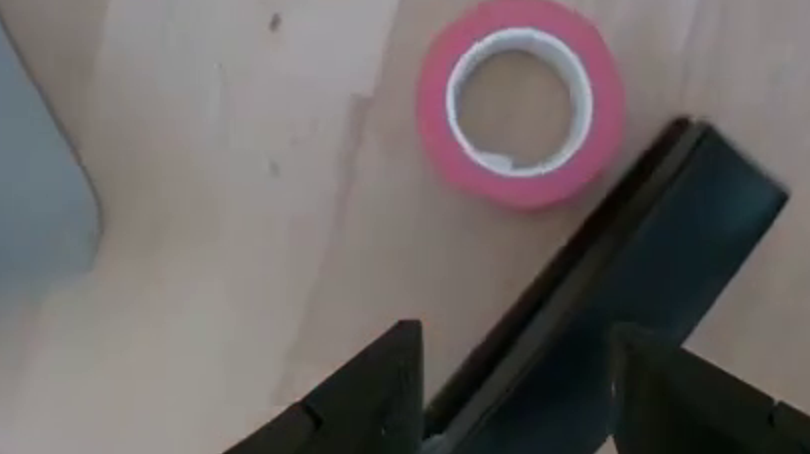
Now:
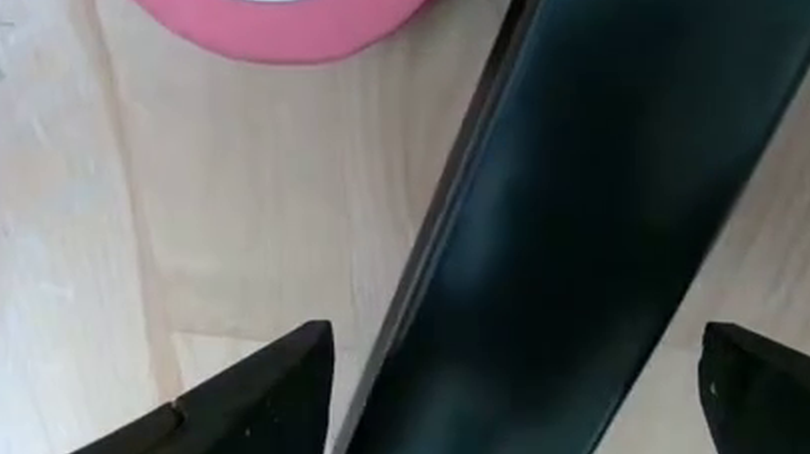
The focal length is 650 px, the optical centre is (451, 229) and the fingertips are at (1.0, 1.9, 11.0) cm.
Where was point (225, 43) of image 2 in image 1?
[464, 185]
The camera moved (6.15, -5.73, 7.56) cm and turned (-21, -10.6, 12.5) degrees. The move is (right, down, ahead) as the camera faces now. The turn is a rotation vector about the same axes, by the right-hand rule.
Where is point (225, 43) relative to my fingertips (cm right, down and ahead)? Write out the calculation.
Same point in image 1: (464, 185)
Lens distortion: small
Without the rotation = (464, 185) rotated by (21, 10.6, -12.5) degrees = (555, -91)
Parallax in x = 555 − 225 = 330 px
Pixels from centre = 555 − 451 = 104 px
Depth = (focal length × move right − pixels from centre × move ahead) / parallax = (650 × 6.15 − 104 × 7.56) / 330 = (3997.5 − 786.24) / 330 = 3211.26 / 330 = 9.7 cm
Right of the camera = (x − centre x) × depth / focal length = (225 − 451) × 9.7 / 650 = -3.4 cm
Down from the camera = (y − centre y) × depth / focal length = (43 − 229) × 9.7 / 650 = -2.8 cm
From the fingertips = (right, down, depth) − fingertips = (-3.4, -2.8, 9.7) − (1.0, 1.9, 11.0) = (-4.4, -4.7, -1.3) cm
Between the fingers? no
